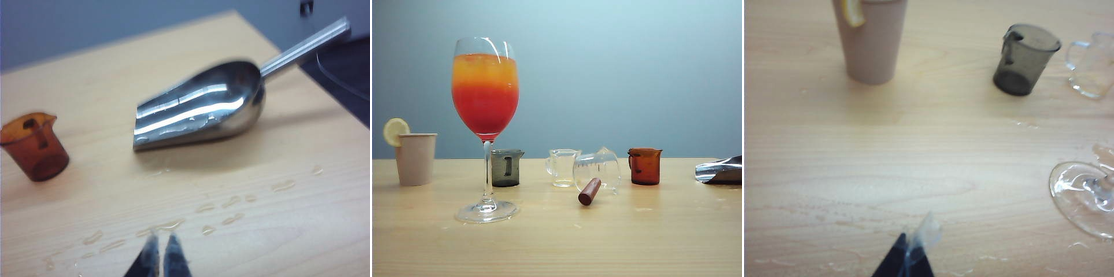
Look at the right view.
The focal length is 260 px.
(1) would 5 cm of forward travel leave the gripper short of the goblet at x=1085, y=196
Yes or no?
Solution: Yes.
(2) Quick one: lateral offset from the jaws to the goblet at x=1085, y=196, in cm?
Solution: right by 14.2
